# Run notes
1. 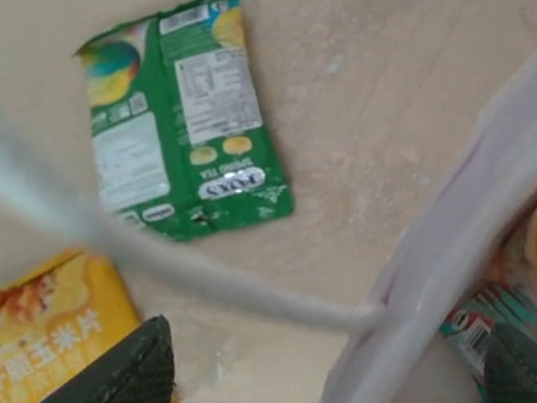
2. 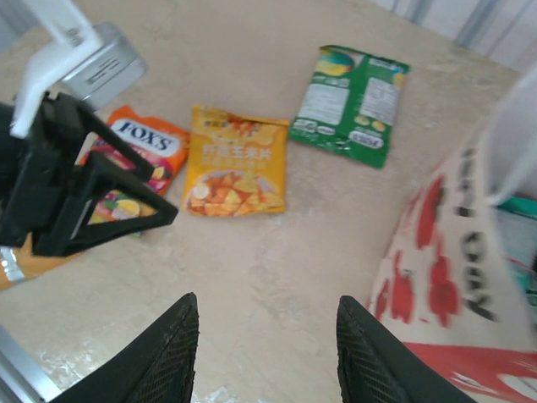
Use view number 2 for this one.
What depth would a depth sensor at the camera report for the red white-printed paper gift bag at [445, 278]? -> ~19.3 centimetres
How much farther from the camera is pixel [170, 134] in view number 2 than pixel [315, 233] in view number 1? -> 8.7 centimetres
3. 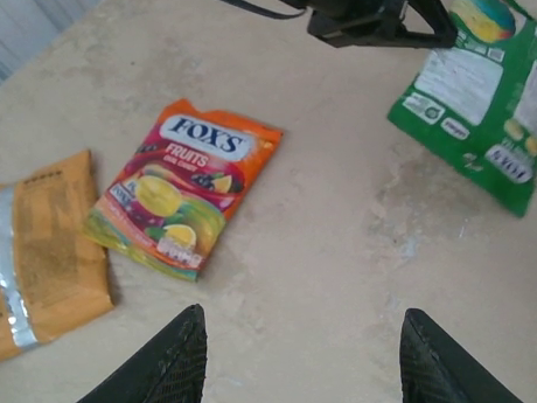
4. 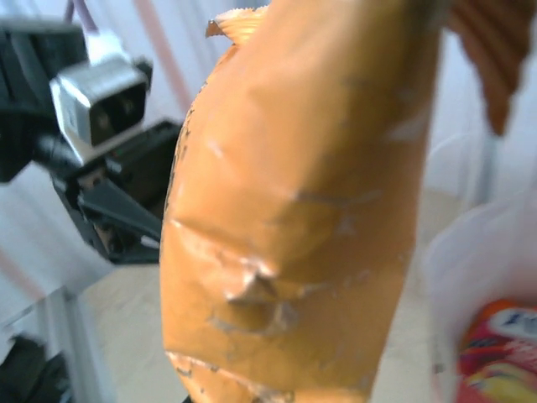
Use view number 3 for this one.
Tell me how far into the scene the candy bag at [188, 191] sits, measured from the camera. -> ~40.8 centimetres
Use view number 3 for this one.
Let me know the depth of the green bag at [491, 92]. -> ~34.1 centimetres
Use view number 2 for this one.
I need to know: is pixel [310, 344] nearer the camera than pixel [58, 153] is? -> no
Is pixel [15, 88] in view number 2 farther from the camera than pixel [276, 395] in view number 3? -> yes
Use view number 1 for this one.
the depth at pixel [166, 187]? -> ~38.2 centimetres
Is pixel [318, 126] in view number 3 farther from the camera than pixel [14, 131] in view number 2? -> yes
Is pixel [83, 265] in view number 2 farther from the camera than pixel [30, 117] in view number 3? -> no
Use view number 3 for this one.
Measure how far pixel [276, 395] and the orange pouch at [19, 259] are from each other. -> ~25.3 centimetres
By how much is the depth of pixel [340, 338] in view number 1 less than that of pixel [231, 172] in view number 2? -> 7.8 centimetres
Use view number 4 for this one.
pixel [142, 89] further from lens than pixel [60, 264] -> no
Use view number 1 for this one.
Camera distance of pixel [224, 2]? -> ~39.2 centimetres
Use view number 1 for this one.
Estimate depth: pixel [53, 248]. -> ~43.7 centimetres
